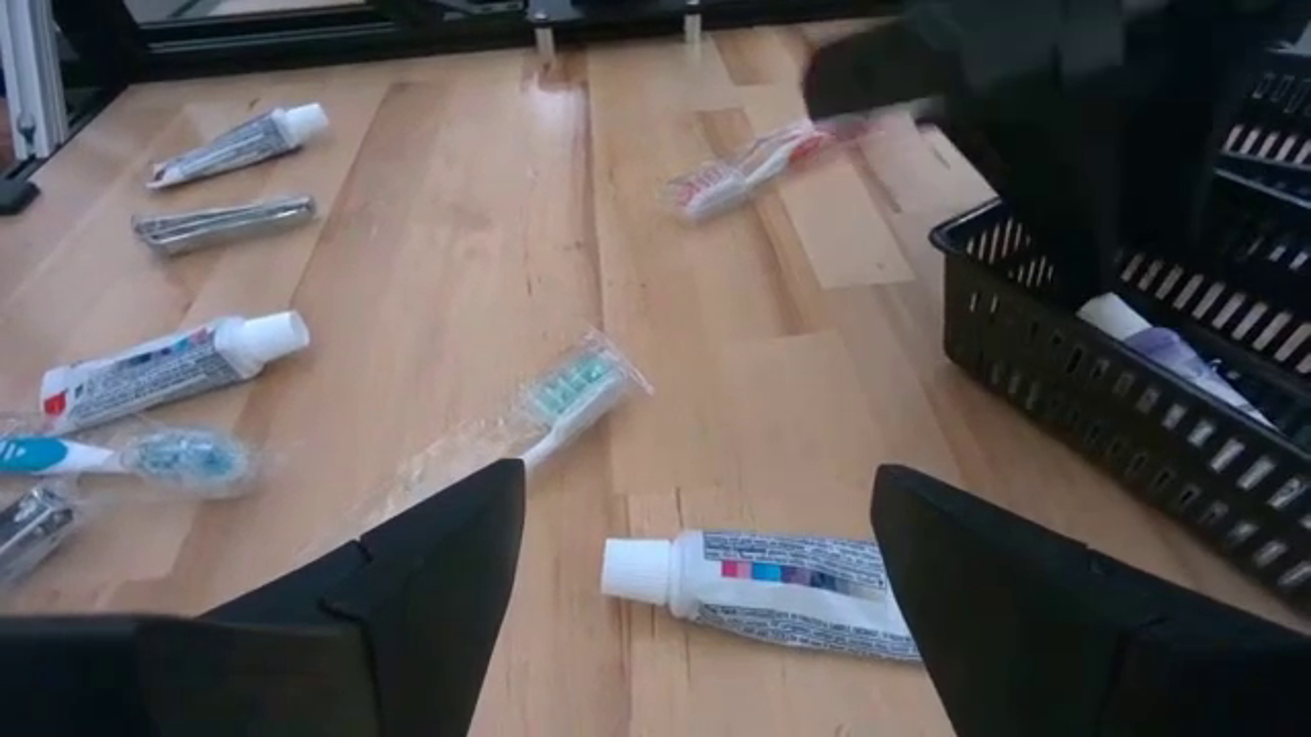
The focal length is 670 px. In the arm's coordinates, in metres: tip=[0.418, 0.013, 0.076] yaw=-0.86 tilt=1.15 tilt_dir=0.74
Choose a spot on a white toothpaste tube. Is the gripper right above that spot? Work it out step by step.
White toothpaste tube: pixel (789, 590)
Spot straight below the gripper: (711, 691)
Error right in the picture ≈ 0.021 m
Error up in the picture ≈ 0.019 m
Picture right, in the arm's axes = (cos(yaw), sin(yaw)) = (cos(-0.86), sin(-0.86)) = (0.652, -0.758)
Picture up, in the arm's axes = (-sin(yaw), cos(yaw)) = (0.758, 0.652)
Move = error right * picture right + error up * picture up = 0.021 * (0.652, -0.758) + 0.019 * (0.758, 0.652) = (0.028, -0.004) m
New position = tip + move = (0.418, 0.013) + (0.028, -0.004) = (0.446, 0.009) m
Distance to move = sqrt(0.028^2 + (-0.004)^2) = 0.028 m
Lined up (within 0.02 m)? 0.028 >= 0.02, so no
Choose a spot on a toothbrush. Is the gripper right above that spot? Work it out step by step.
Toothbrush: pixel (595, 379)
Spot straight below the gripper: (711, 691)
Error right in the picture ≈ -0.034 m
Error up in the picture ≈ 0.098 m
Picture right, in the arm's axes = (cos(yaw), sin(yaw)) = (cos(-0.86), sin(-0.86)) = (0.652, -0.758)
Picture up, in the arm's axes = (-sin(yaw), cos(yaw)) = (0.758, 0.652)
Move = error right * picture right + error up * picture up = -0.034 * (0.652, -0.758) + 0.098 * (0.758, 0.652) = (0.052, 0.090) m
New position = tip + move = (0.418, 0.013) + (0.052, 0.090) = (0.470, 0.103) m
Distance to move = sqrt(0.052^2 + 0.090^2) = 0.104 m
Lined up (within 0.02 m)? 0.104 >= 0.02, so no
